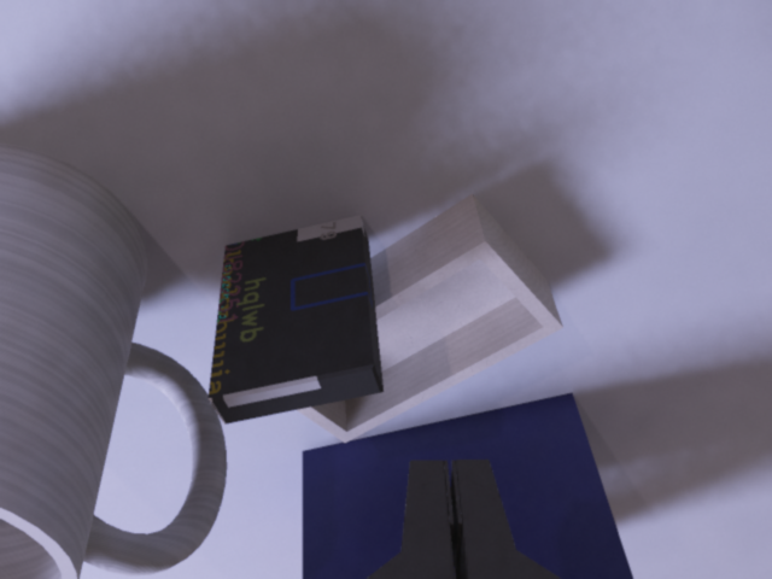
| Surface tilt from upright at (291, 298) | 0 deg |
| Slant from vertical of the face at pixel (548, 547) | 0 deg |
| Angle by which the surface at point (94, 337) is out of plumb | 0 deg |
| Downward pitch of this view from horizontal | 46 deg |
